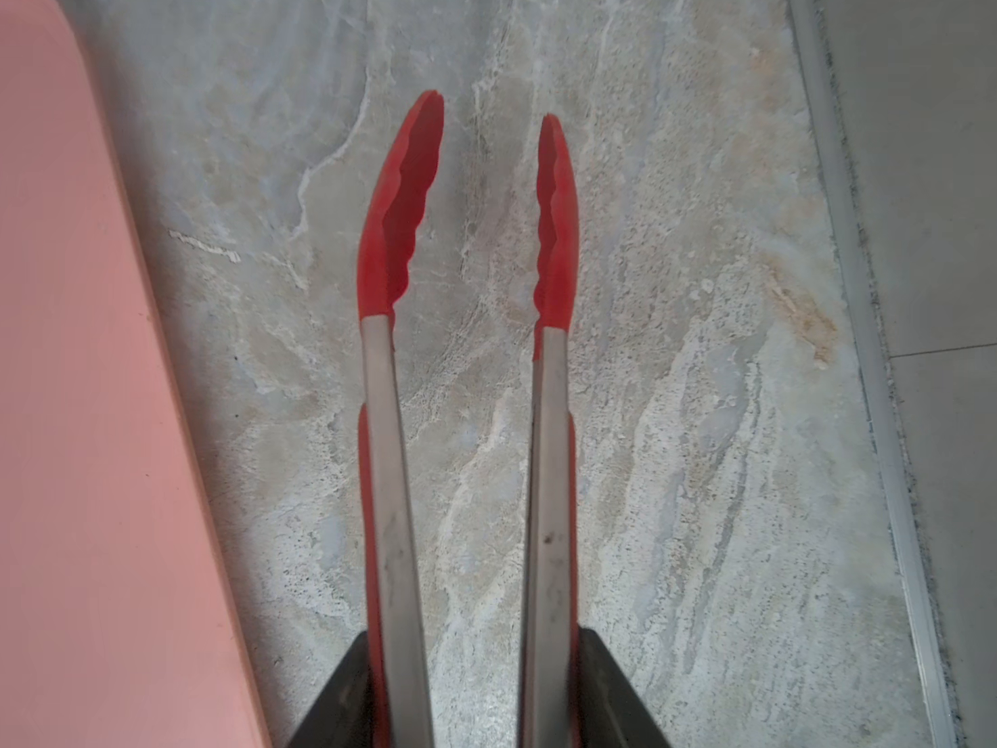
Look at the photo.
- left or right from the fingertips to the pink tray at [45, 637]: Left.
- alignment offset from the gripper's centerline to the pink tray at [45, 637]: 150 mm to the left, 55 mm down.
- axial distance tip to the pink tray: 48 mm.
